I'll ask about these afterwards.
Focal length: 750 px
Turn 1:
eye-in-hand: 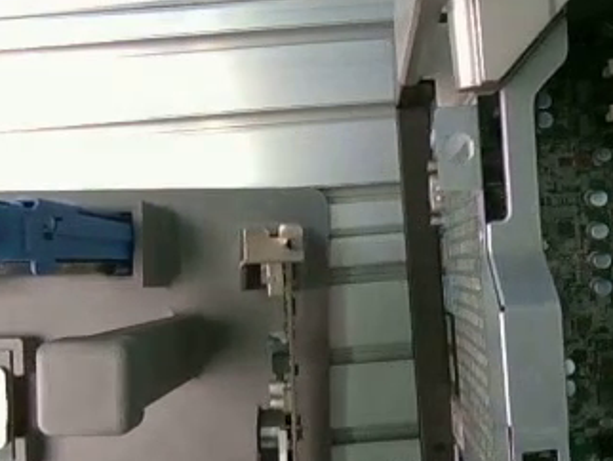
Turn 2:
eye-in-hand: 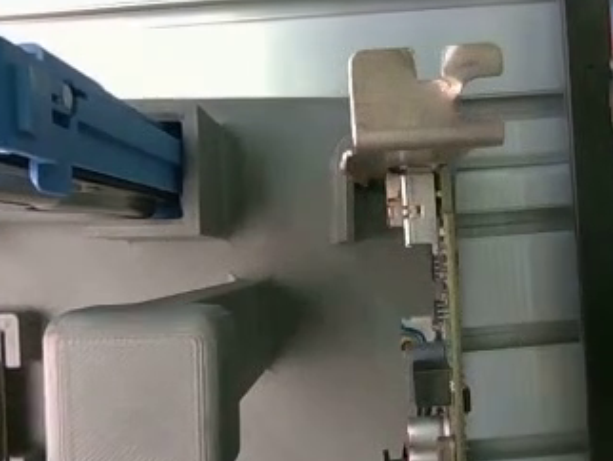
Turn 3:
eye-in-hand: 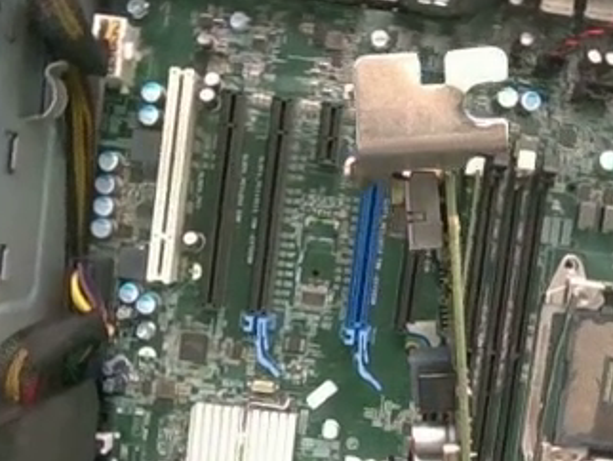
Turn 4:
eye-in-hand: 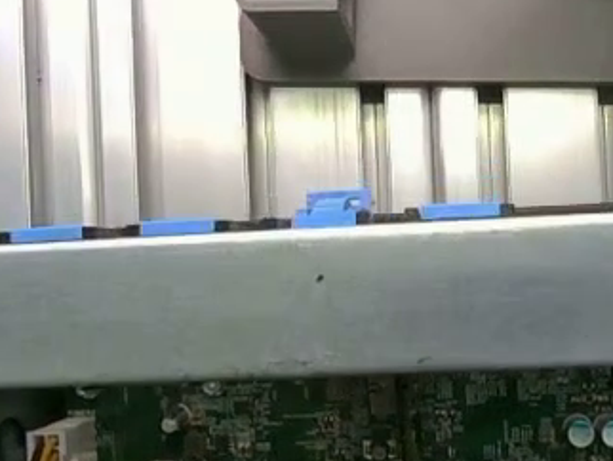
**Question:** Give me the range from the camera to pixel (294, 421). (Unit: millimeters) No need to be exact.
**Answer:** 236 millimetres.

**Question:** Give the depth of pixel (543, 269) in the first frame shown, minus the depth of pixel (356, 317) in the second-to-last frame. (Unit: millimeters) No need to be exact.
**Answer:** -102 millimetres.

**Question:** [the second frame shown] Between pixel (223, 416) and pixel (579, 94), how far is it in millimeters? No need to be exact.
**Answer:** 171 millimetres.

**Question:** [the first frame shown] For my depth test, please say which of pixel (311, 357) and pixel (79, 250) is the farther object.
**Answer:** Pixel (311, 357).

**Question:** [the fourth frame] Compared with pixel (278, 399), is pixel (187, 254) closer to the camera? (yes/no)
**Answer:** Yes.

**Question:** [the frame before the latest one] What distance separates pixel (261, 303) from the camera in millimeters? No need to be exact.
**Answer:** 309 millimetres.

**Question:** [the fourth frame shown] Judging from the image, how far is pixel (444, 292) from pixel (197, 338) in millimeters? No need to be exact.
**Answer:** 29 millimetres.

